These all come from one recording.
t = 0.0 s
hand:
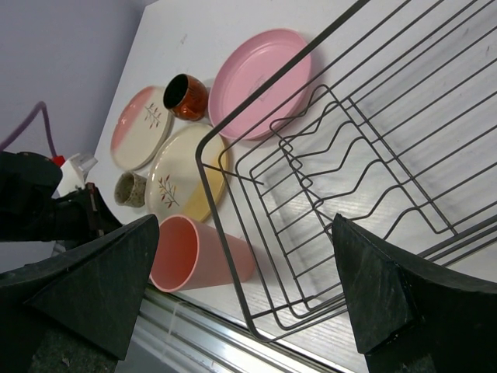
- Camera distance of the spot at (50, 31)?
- 75.5 centimetres
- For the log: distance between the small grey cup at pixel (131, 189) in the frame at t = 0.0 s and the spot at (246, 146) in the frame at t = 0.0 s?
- 29.5 centimetres
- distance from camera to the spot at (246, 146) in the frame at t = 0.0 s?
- 50.1 centimetres
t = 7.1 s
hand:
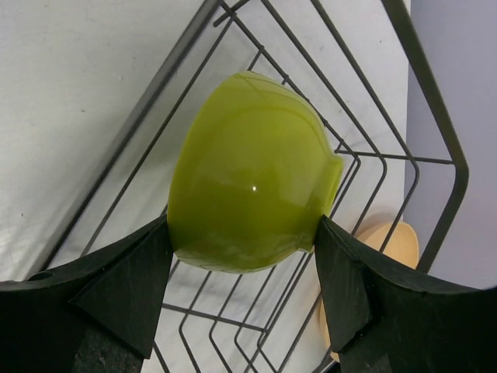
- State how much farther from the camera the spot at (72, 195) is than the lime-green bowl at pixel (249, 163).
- 6.2 centimetres
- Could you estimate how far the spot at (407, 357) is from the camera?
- 6.3 centimetres
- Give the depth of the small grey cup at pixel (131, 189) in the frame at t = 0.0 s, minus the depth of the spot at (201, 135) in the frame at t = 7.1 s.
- 52.0 centimetres
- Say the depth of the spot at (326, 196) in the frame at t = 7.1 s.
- 13.9 centimetres
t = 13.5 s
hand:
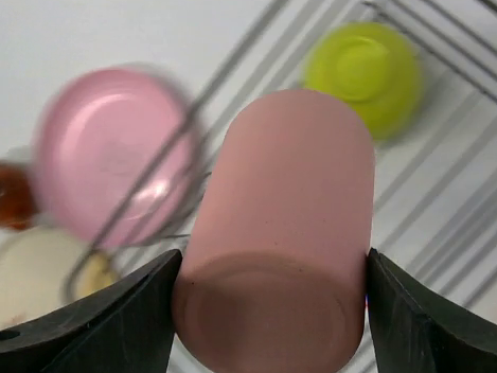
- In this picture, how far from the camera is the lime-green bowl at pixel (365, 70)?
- 33.6 centimetres
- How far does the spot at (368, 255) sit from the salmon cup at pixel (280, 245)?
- 4.1 centimetres
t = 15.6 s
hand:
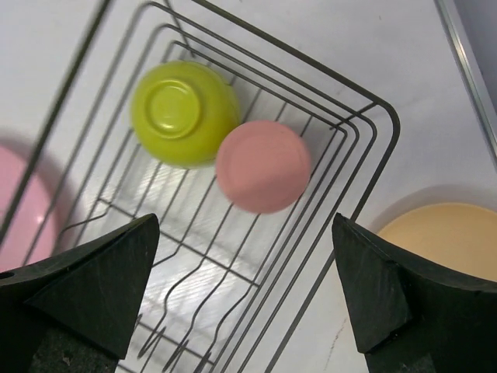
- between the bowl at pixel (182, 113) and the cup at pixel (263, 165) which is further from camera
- the bowl
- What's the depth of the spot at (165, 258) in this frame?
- 36.1 centimetres
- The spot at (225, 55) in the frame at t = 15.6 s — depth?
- 33.8 centimetres
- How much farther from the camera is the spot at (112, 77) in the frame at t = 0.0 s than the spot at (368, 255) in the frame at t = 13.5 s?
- 75.0 centimetres
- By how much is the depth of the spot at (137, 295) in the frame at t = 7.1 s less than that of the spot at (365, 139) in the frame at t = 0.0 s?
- 27.8 centimetres
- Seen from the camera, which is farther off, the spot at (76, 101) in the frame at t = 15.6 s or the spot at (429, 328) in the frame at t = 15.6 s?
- the spot at (76, 101) in the frame at t = 15.6 s
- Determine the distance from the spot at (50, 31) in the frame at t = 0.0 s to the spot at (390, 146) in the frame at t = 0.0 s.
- 84.9 centimetres
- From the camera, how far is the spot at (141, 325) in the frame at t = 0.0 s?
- 52.8 centimetres
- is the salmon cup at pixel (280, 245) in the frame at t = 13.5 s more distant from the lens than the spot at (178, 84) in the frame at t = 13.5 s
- nope
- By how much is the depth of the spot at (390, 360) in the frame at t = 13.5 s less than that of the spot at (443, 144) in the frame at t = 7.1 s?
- 30.1 centimetres
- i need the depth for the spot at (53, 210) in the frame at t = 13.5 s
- 54.3 centimetres
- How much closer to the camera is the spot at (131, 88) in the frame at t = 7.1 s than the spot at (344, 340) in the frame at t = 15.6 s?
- 17.1 centimetres
